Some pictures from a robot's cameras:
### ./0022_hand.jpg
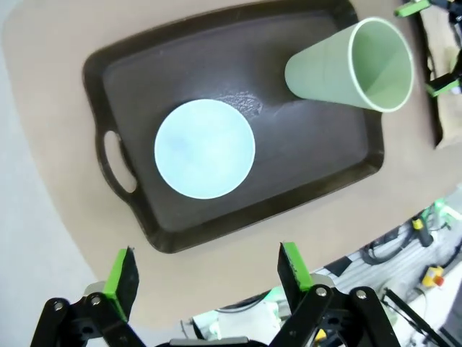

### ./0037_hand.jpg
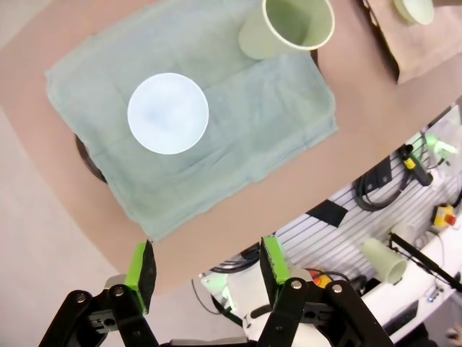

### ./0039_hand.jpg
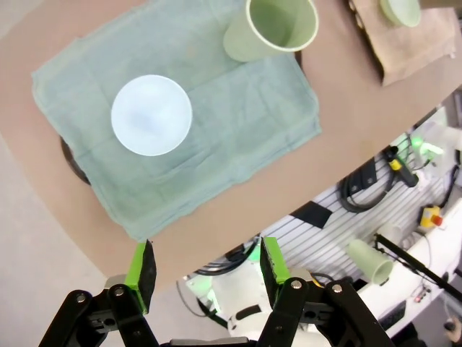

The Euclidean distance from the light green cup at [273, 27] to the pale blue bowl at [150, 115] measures 8.6 inches.
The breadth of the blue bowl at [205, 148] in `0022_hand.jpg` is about 4.5 inches.
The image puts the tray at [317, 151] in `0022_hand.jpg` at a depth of 14.9 inches.
